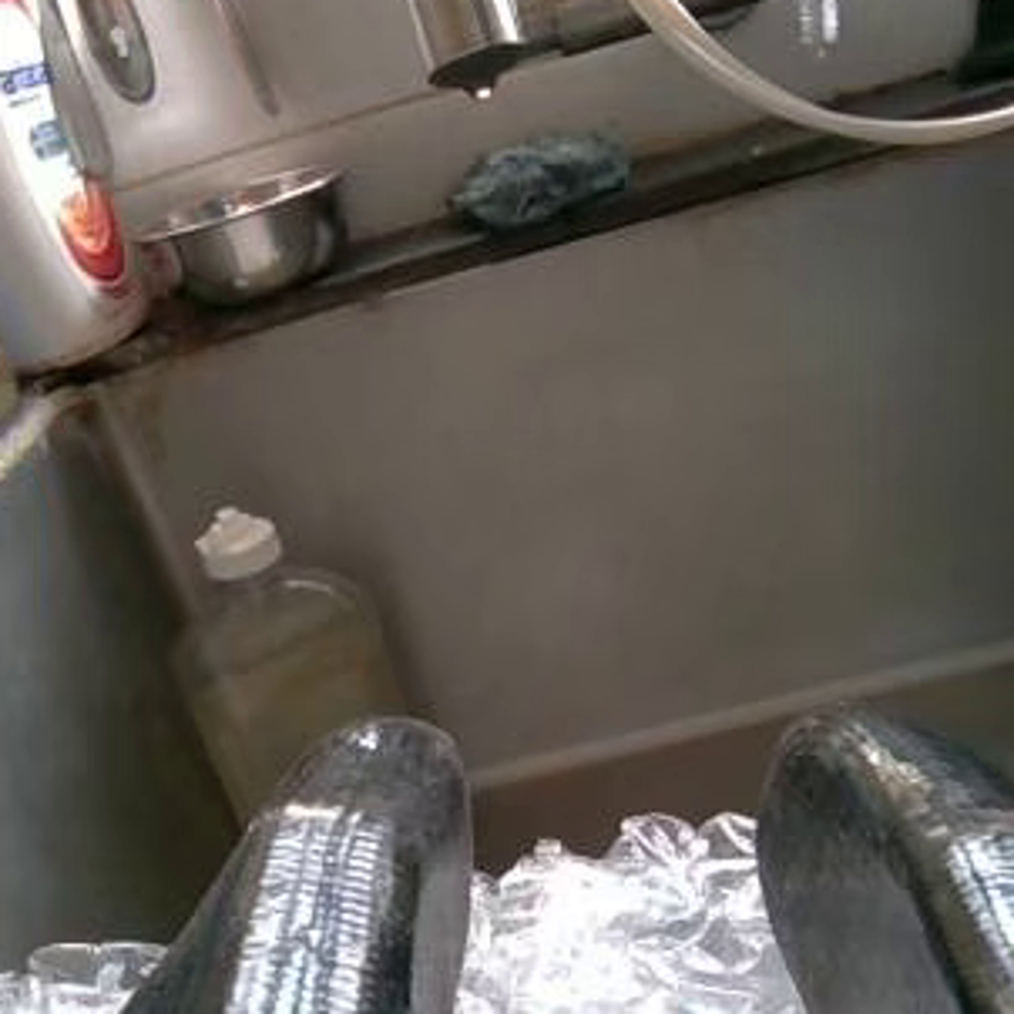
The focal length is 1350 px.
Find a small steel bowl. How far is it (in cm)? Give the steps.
Location: (266, 236)
Endpoints: (178, 273), (336, 208)
Apparent span = sqrt((336 - 178)^2 + (273 - 208)^2) = 171 px
Actual span: about 6.5 cm
Distance from the camera = focal length * actual span / apparent span = 1350 * 6.5 / 171 = 51.3 cm
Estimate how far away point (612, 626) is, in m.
0.567
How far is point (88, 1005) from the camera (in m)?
0.129
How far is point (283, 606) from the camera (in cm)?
50.9
